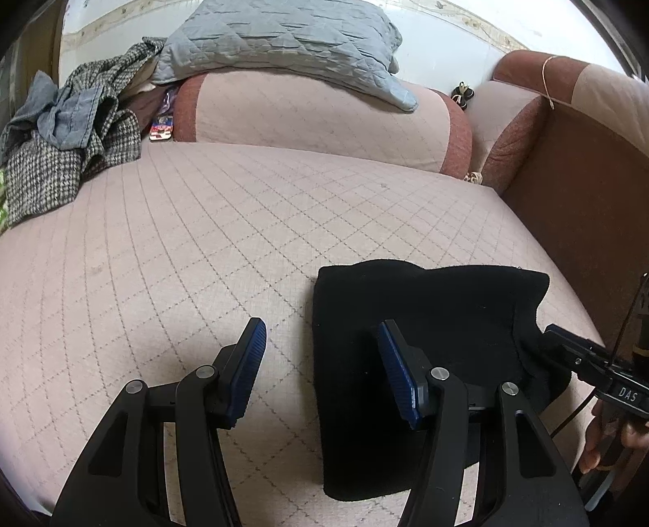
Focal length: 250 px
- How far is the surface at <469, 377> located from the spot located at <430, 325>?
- 4.6 cm.
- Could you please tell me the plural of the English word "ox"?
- Oxen
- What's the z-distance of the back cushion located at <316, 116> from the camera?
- 49.5 cm.
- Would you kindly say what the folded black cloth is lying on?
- The black cloth is lying on the quilted sofa seat.
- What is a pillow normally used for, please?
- Resting one's head
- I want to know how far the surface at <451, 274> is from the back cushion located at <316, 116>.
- 47.9 cm.
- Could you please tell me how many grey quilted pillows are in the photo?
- Just one
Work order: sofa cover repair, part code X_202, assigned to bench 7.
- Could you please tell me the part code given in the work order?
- The part code in the work order is X_202.
